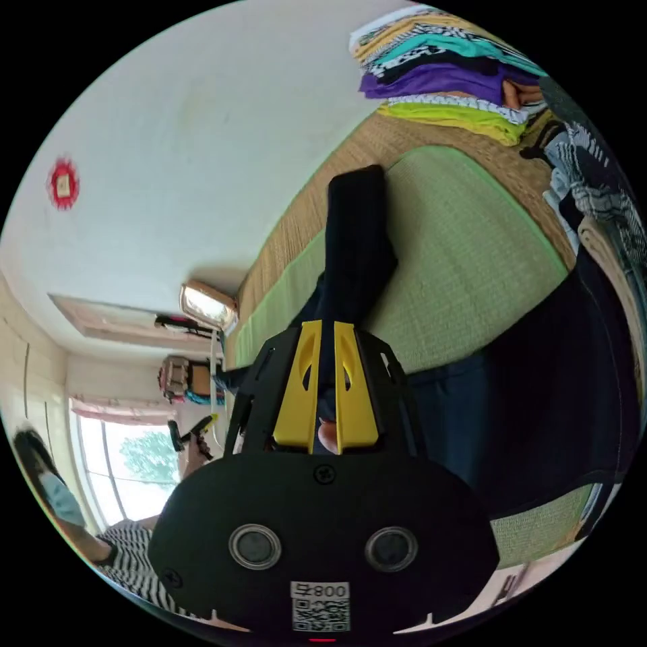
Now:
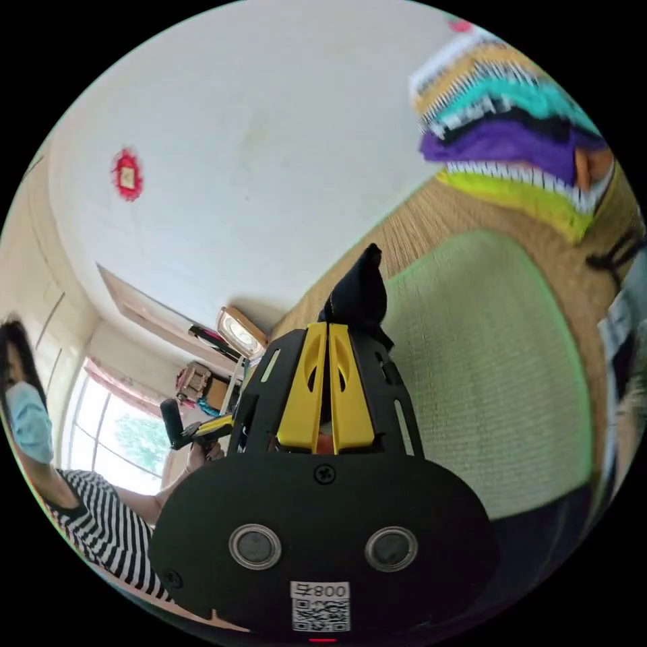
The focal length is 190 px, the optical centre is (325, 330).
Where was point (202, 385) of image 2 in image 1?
[184, 375]
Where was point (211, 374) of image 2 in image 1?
[190, 362]
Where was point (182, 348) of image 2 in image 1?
[154, 345]
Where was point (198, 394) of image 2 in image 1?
[183, 386]
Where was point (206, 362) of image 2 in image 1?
[181, 352]
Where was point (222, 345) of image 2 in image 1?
[192, 326]
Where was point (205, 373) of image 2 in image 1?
[183, 362]
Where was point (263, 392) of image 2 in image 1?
on the gripper
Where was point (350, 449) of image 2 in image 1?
on the gripper
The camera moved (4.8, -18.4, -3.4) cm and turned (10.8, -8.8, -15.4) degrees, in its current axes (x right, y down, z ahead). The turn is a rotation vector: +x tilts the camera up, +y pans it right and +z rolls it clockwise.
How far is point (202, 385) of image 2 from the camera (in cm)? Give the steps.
Match in image 1: (184, 375)
Lens distortion: too large to triangulate
Estimated depth ≈ 187.9 cm
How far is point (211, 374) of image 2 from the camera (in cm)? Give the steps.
Match in image 1: (190, 362)
Lens distortion: too large to triangulate
Estimated depth ≈ 206.5 cm
